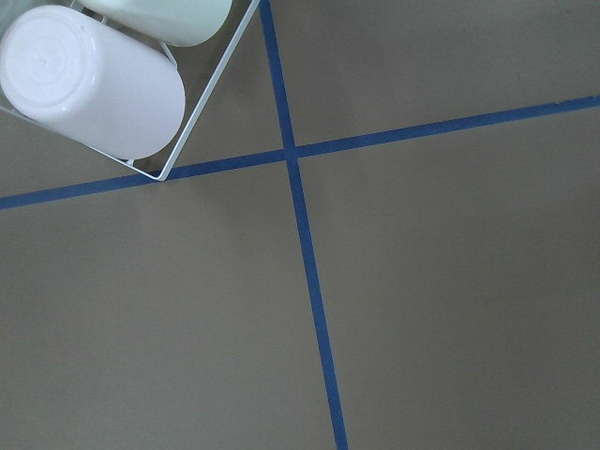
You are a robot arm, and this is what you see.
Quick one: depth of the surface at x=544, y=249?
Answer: Approximately 37.6 centimetres.
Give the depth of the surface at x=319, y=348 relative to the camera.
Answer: Approximately 37.4 centimetres.
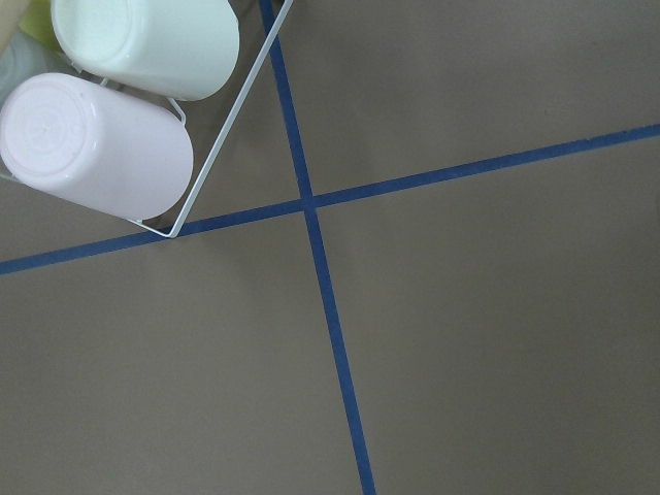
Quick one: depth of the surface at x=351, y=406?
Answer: Approximately 38.3 centimetres.
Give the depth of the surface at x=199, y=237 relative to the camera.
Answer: Approximately 38.7 centimetres.
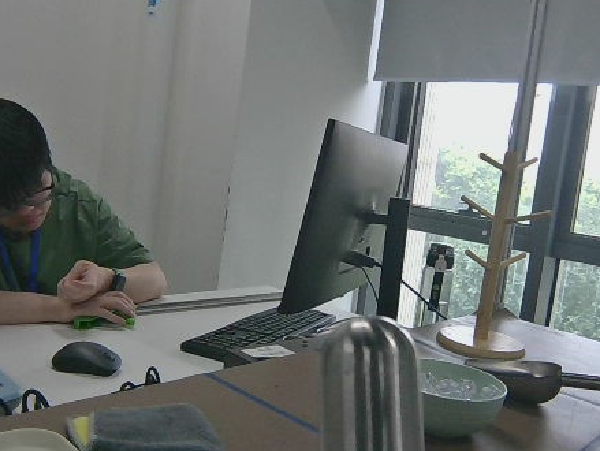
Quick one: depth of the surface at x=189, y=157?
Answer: Approximately 251.5 centimetres.
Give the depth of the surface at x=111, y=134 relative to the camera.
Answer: Approximately 263.3 centimetres.
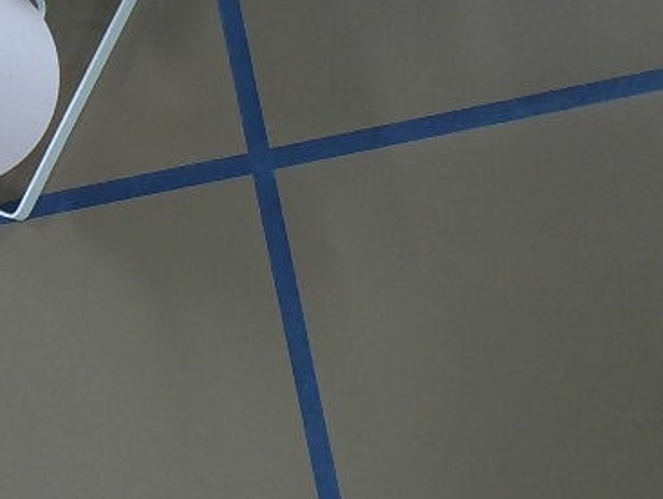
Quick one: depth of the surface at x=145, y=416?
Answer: Approximately 37.6 centimetres.
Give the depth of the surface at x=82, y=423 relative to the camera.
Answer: Approximately 37.4 centimetres.
